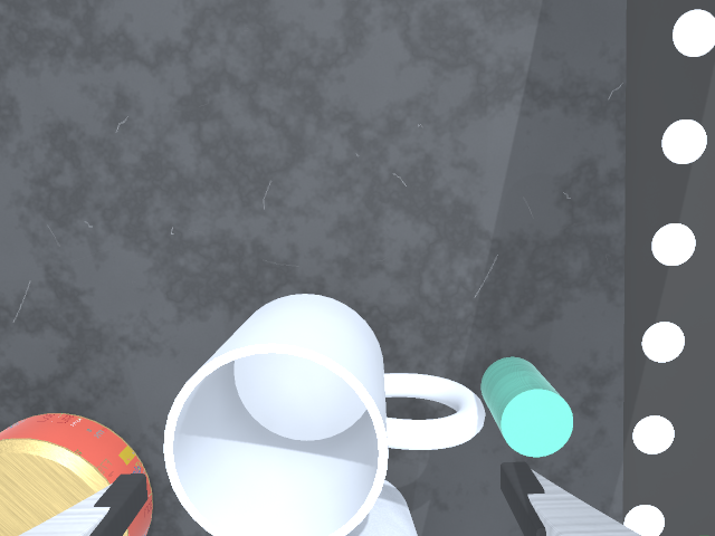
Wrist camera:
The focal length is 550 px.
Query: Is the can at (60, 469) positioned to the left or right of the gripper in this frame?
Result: left
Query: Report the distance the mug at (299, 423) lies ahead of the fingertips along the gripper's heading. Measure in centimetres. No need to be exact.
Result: 11 centimetres
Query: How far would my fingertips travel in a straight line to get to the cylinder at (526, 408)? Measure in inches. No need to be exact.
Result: 4 inches
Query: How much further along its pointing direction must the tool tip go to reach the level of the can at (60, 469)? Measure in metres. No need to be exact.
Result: 0.09 metres
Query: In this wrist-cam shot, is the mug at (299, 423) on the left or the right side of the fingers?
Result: left
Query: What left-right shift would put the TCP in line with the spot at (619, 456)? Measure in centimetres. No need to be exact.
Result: right by 13 centimetres
